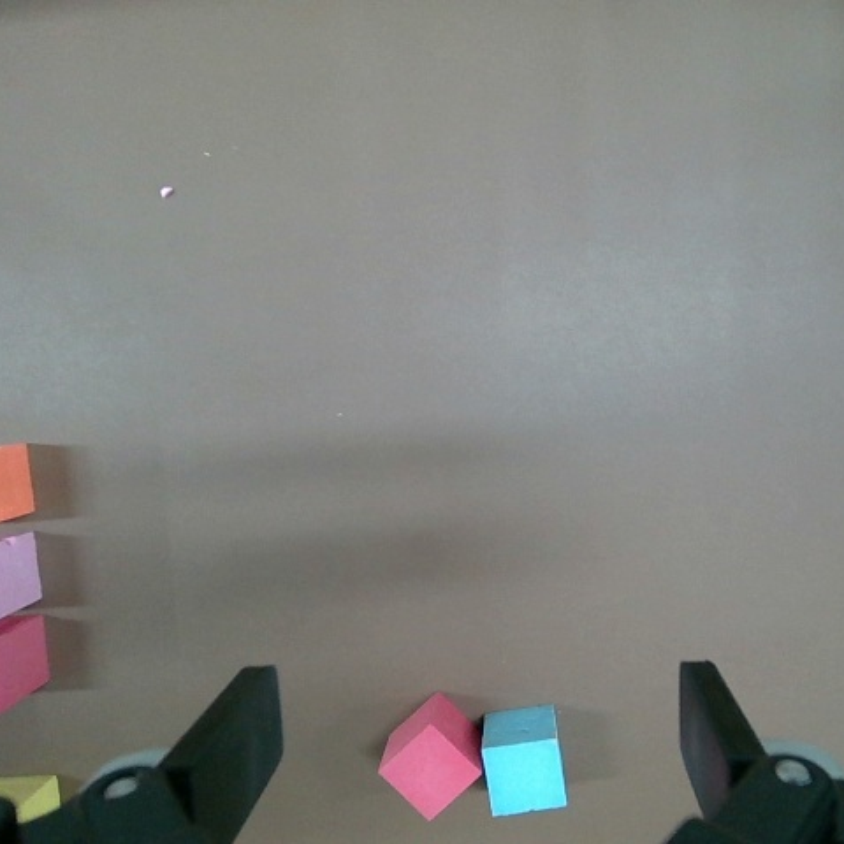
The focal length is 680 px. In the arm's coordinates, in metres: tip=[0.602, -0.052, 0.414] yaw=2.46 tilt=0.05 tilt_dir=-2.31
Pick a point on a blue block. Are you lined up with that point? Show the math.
Blue block: pixel (524, 769)
Spot straight below the gripper: (507, 463)
Offset right in the picture ~ 0.012 m
Offset up in the picture ~ -0.243 m
Picture right, in the arm's axes = (cos(yaw), sin(yaw)) = (cos(2.46), sin(2.46)) = (-0.777, 0.630)
Picture up, in the arm's axes = (-sin(yaw), cos(yaw)) = (-0.630, -0.777)
Move = offset right * picture right + offset up * picture up = 0.012 * (-0.777, 0.630) + (-0.243) * (-0.630, -0.777) = (0.144, 0.196) m
Target = tip + move = (0.602, -0.052) + (0.144, 0.196) = (0.746, 0.144) m
Length of the move = sqrt(0.144**2 + 0.196**2) = 0.243 m
Lined up (within 0.02 m)? 0.243 >= 0.02, so no
